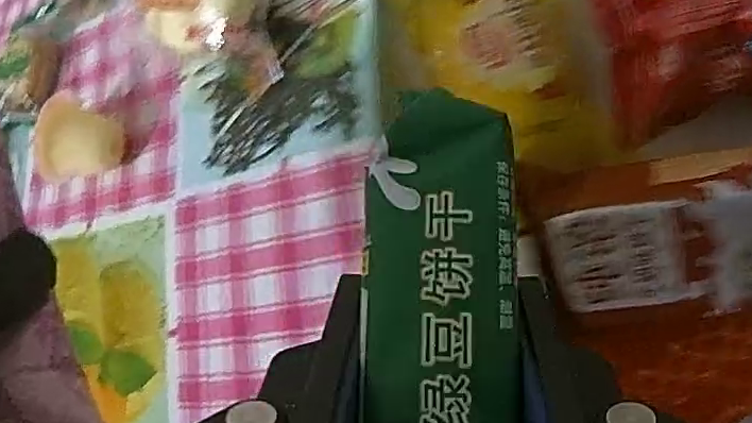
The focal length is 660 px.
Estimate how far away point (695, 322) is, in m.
0.167
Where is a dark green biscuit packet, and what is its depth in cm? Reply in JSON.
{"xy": [440, 368], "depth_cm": 9.2}
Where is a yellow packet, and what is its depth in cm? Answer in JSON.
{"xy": [486, 32], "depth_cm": 19.1}
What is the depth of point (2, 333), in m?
0.127
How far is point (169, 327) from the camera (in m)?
0.258
